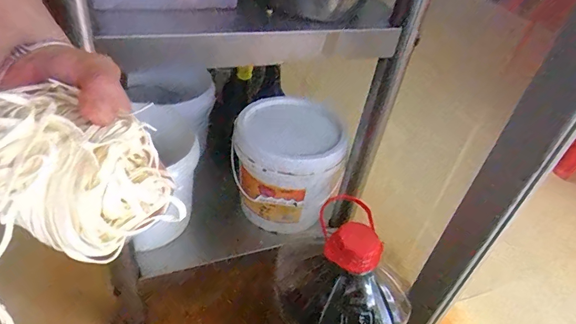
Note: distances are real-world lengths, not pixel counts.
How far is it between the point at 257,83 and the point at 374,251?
0.441 m

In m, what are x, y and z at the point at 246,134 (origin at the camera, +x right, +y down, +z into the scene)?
(-0.078, -0.051, 0.767)

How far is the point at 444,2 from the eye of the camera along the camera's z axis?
0.576 m

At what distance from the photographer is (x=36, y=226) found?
0.570 feet

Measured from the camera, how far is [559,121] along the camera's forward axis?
19.32 inches

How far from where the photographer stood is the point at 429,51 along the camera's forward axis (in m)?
0.646

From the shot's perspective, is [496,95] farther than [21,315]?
No

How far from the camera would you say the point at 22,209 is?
171mm

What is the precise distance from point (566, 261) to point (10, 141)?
1.190 m

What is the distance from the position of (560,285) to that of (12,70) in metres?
1.162

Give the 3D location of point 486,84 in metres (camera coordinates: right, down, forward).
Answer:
(0.242, -0.095, 0.500)

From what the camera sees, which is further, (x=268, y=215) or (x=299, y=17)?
(x=268, y=215)

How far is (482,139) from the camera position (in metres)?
0.614

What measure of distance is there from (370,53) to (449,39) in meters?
0.121

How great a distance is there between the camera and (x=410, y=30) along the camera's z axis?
2.108ft

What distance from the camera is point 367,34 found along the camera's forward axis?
616 mm

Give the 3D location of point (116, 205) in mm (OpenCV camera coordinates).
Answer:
(-77, 20, 183)

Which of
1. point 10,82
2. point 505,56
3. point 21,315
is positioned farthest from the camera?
point 21,315

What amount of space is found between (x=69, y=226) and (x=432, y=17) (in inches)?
23.46

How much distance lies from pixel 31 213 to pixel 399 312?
1.905ft

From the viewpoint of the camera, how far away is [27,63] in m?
0.243

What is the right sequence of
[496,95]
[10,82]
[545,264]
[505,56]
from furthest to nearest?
[545,264] → [496,95] → [505,56] → [10,82]

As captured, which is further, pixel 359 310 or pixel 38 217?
pixel 359 310
